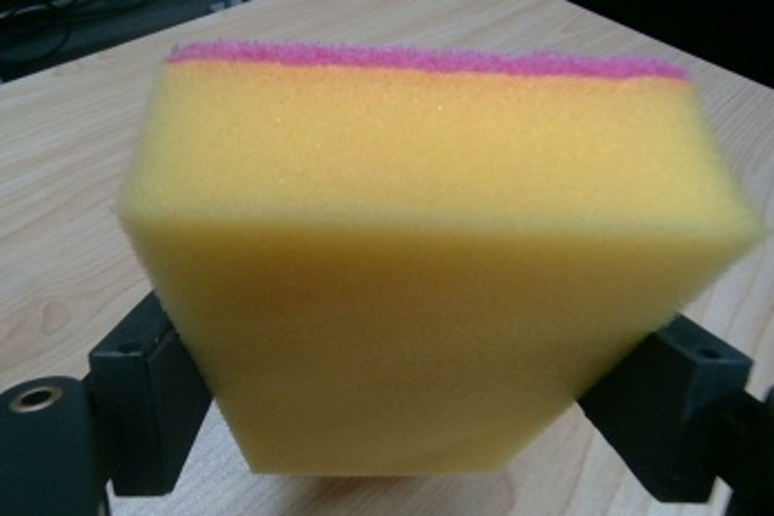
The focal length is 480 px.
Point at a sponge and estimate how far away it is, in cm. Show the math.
Position in the image: (439, 256)
Edge pixels: (136, 253), (712, 279)
Span in pixels = sqrt((712 - 136)**2 + (279 - 253)**2) = 577 px
True span ~ 6.1 cm
Distance = focal length * true span / span in pixels = 480 * 6.1 / 577 = 5.1 cm
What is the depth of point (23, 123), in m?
0.264
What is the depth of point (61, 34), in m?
1.524
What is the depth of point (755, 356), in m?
0.195
